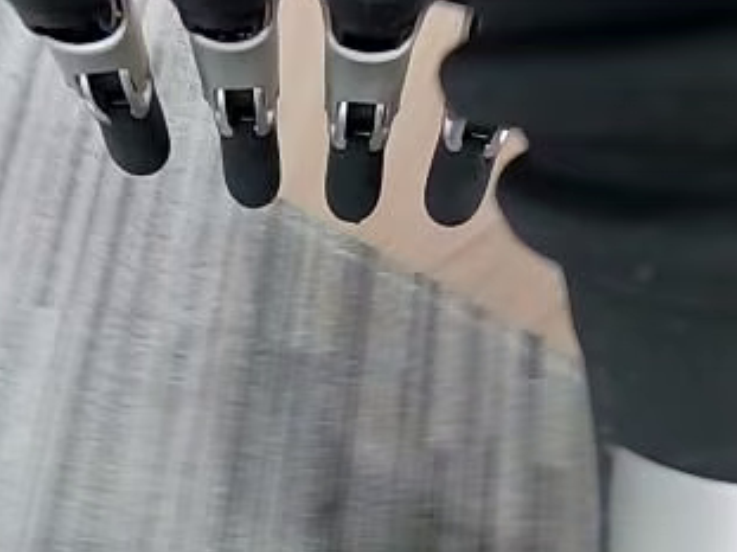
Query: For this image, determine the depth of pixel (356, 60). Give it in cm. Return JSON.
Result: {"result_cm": 14}
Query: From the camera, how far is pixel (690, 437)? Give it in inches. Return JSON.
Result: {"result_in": 3}
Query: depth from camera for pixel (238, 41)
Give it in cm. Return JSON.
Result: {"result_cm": 14}
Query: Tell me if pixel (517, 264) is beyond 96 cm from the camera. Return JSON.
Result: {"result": false}
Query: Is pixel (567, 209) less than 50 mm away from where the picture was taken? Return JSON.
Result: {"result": false}
